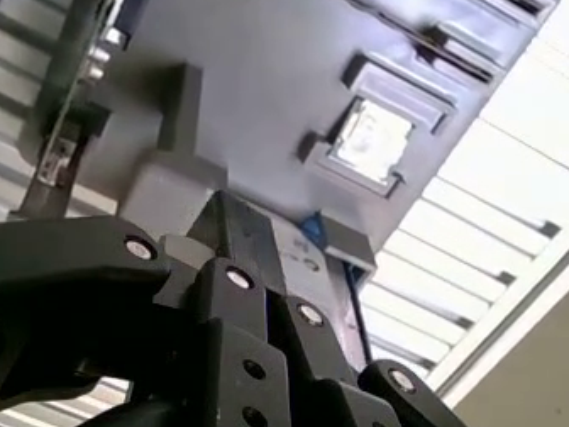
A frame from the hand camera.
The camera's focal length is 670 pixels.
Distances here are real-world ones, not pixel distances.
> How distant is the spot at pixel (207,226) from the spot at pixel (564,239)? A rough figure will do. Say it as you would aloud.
thirteen inches
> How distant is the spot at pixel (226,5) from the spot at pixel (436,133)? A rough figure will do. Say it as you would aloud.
five inches
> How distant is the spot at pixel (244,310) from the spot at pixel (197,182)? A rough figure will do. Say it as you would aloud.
five inches
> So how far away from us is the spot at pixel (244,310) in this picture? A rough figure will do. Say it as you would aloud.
four inches
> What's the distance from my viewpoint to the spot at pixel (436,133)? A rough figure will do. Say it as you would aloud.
fifteen inches
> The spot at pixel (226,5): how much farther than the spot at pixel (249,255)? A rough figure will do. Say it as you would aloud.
eight inches
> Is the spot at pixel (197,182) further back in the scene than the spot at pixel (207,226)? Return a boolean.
true
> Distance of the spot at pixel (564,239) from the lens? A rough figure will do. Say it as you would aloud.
seventeen inches
